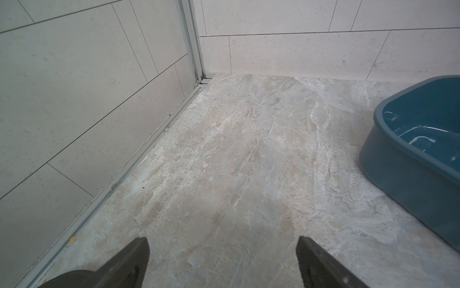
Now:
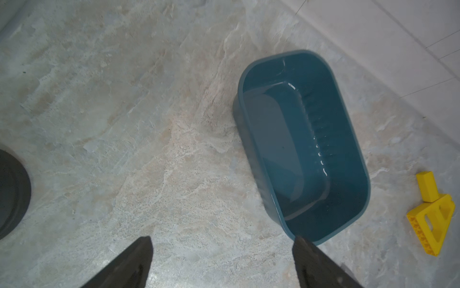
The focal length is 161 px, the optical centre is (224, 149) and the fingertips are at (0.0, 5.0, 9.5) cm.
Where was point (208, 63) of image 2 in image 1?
[303, 137]
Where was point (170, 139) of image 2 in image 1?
[294, 231]
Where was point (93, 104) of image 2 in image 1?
[197, 204]
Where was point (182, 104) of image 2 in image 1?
[292, 183]
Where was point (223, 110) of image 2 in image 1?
[350, 178]
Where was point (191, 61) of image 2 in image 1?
[285, 140]
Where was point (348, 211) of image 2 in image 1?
out of view
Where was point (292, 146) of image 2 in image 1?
out of view
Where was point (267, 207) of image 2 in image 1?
out of view
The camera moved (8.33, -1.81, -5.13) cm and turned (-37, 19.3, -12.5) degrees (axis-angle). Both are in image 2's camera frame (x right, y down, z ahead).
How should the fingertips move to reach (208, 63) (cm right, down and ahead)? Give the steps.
Same point in image 1: (303, 137)
Lens distortion: small
Corrected for the turn = (303, 137) rotated by (37, -19.3, 12.5) degrees = (267, 35)
Disparity in x = 267 - 208 = 59 px
Pixels from centre = 267 - 224 = 43 px
Depth = (focal length · move right - pixels from centre · move ahead) / disparity = (161 · 8.33 - 43 · (-5.13)) / 59 = (1341.13 - (-220.59)) / 59 = 1561.72 / 59 = 26.5 cm
Right of the camera ≈ -2.7 cm
Down from the camera ≈ -13.2 cm
From the fingertips = (right, down, depth) - fingertips = (-2.7, -13.2, 26.5) - (0.0, 5.0, 9.5) = (-2.7, -18.2, 17.0) cm
Between the fingers? no
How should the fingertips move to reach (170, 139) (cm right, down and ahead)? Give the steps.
Same point in image 1: (294, 231)
Lens distortion: small
Corrected for the turn = (294, 231) rotated by (37, -19.3, 12.5) degrees = (225, 124)
Disparity in x = 225 - 170 = 55 px
Pixels from centre = 225 - 224 = 1 px
Depth = (focal length · move right - pixels from centre · move ahead) / disparity = (161 · 8.33 - 1 · (-5.13)) / 55 = (1341.13 - (-5.13)) / 55 = 1346.26 / 55 = 24.5 cm
Right of the camera = (x - centre x) · depth / focal length = (170 - 224) · 24.5 / 161 = -8.2 cm
Down from the camera = (y - centre y) · depth / focal length = (139 - 149) · 24.5 / 161 = -1.5 cm
From the fingertips = (right, down, depth) - fingertips = (-8.2, -1.5, 24.5) - (0.0, 5.0, 9.5) = (-8.2, -6.5, 15.0) cm
Between the fingers? no
